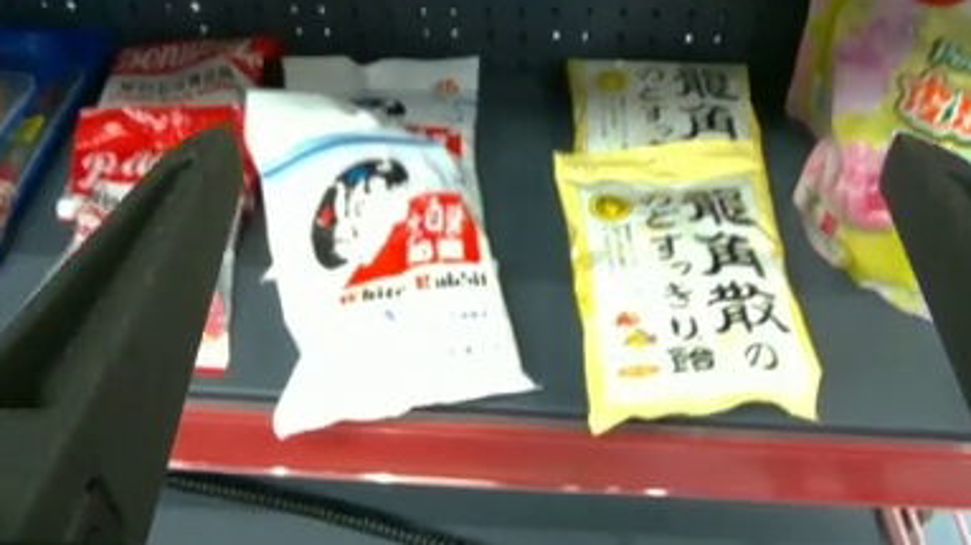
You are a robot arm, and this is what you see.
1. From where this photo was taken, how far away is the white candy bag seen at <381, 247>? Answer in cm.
39.4 cm
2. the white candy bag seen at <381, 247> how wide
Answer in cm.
10.4 cm
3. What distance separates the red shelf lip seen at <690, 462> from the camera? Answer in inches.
14.7 in
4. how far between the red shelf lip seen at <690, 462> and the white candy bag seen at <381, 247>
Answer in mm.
172 mm
